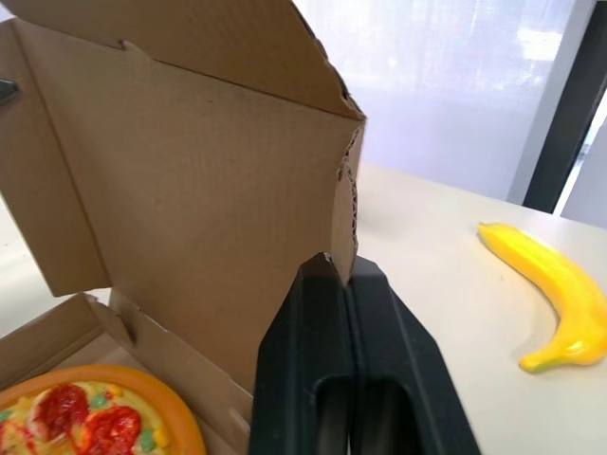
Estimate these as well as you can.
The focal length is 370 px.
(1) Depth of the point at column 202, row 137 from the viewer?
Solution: 13.8 cm.
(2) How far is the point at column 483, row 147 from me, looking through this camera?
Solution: About 68.2 cm from the camera.
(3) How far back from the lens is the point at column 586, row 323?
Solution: About 29.2 cm.
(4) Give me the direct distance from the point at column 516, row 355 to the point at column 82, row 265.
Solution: Just about 33.3 cm.
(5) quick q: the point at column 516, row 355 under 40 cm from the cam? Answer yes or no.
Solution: yes
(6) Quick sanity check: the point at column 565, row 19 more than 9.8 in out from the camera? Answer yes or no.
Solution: yes
